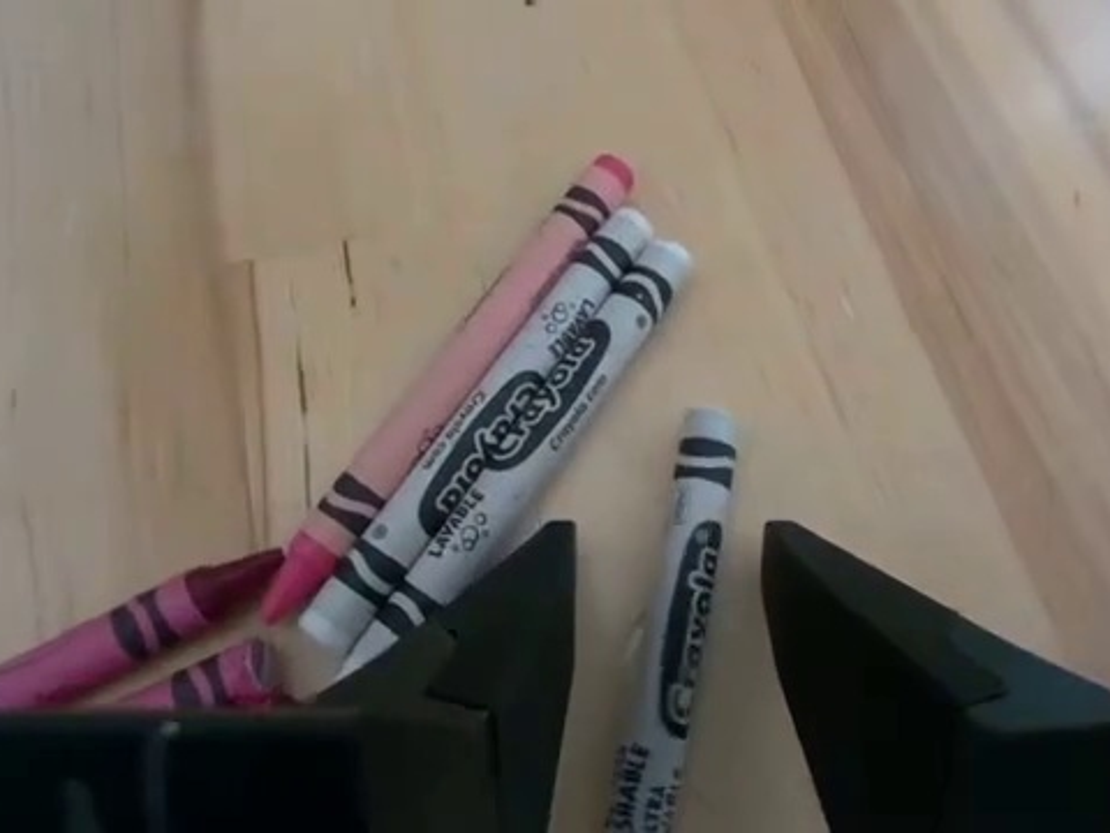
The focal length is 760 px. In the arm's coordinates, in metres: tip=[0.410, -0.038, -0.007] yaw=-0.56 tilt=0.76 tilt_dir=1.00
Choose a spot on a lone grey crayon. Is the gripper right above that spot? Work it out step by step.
Lone grey crayon: at (687, 577)
Spot straight below the gripper: (680, 548)
Gap right in the image ≈ 0.000 m
Gap up in the image ≈ -0.004 m
Image right, in the arm's axes = (cos(yaw), sin(yaw)) = (cos(-0.56), sin(-0.56)) = (0.847, -0.531)
Image up, in the arm's axes = (-sin(yaw), cos(yaw)) = (0.531, 0.847)
Move = gap right · image right + gap up · image up = 0.000 · (0.847, -0.531) + (-0.004) · (0.531, 0.847) = (-0.002, -0.003) m
New position = tip + move = (0.410, -0.038) + (-0.002, -0.003) = (0.408, -0.041) m
Distance to move = √((-0.002)² + (-0.003)²) = 0.004 m
Lined up (within 0.02 m)? 0.004 < 0.02, so yes
